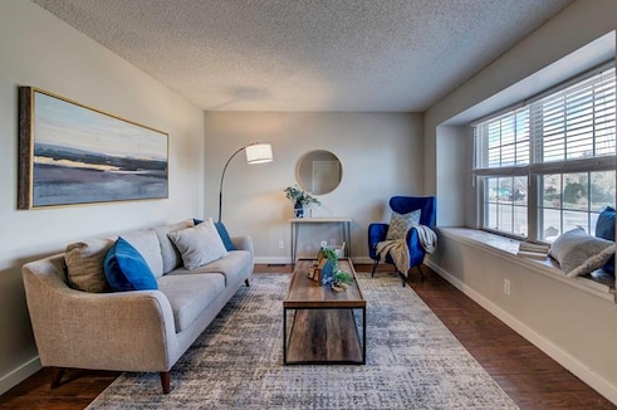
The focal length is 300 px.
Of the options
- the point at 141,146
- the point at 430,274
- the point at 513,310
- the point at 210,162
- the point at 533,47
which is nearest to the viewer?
the point at 533,47

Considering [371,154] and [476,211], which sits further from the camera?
[371,154]

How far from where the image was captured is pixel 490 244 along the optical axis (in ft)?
9.02

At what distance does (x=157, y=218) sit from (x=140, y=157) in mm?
722

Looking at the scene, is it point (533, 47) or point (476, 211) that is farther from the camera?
point (476, 211)

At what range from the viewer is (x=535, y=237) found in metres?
2.61

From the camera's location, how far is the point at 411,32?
2.10 m

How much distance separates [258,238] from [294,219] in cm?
75

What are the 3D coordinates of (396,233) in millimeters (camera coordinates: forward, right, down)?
(3892, 1183, 355)

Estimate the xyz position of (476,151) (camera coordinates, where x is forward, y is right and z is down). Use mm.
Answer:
(3668, 2211, -704)

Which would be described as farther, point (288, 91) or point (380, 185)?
point (380, 185)

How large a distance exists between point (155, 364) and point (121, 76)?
2455mm

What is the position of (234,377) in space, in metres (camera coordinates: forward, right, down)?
(1.99, -0.43, 1.04)

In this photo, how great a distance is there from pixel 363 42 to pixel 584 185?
2.02 m

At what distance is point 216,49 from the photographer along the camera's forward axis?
256 cm

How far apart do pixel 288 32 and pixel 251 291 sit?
2.65m

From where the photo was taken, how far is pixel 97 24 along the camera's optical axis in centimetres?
228

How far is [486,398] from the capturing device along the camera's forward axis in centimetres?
166

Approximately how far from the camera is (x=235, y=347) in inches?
92.2

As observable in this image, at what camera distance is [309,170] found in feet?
15.6

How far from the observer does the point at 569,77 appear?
2.06 meters

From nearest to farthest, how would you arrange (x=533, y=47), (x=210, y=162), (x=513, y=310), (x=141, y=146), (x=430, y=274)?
(x=533, y=47) < (x=513, y=310) < (x=141, y=146) < (x=430, y=274) < (x=210, y=162)

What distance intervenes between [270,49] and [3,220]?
2.07 meters
